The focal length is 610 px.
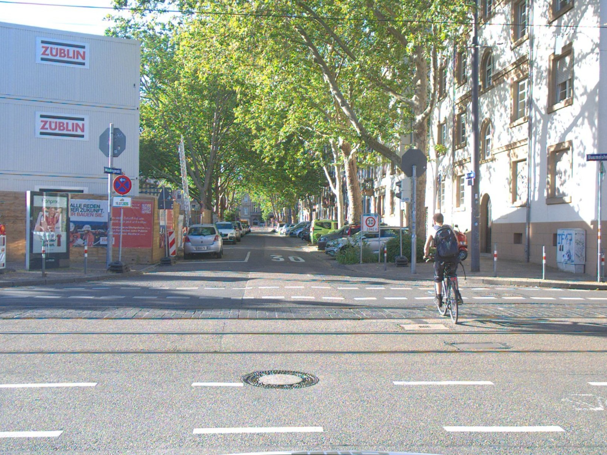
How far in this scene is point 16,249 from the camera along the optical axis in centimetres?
2284

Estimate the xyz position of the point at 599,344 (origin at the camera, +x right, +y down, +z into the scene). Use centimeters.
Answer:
(407, 154, 840)

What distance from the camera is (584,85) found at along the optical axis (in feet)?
65.5

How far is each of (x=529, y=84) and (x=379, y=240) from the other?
8947 millimetres

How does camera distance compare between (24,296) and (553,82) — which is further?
(553,82)

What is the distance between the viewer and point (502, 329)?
963cm

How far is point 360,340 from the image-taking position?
8484 mm

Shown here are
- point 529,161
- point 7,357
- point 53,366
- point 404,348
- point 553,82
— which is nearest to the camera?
point 53,366

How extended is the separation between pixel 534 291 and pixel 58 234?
14453 mm

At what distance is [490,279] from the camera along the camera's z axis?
18042 millimetres

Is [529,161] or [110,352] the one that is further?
[529,161]

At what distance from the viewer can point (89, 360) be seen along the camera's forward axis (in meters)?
7.08

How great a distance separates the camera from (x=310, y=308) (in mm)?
11988

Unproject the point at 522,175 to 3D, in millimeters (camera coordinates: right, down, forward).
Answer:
(9007, -2036, 25067)

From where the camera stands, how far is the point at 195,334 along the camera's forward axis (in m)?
8.83

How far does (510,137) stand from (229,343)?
2079 cm

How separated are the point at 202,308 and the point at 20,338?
12.8 feet

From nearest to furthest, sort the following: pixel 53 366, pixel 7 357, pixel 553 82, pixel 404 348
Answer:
pixel 53 366, pixel 7 357, pixel 404 348, pixel 553 82

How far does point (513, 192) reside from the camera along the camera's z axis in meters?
25.5

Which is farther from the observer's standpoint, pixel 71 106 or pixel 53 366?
pixel 71 106

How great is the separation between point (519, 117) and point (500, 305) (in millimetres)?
15065

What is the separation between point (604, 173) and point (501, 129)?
8.31m

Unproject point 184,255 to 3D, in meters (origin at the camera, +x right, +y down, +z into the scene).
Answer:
(-5.90, 1.32, 30.48)
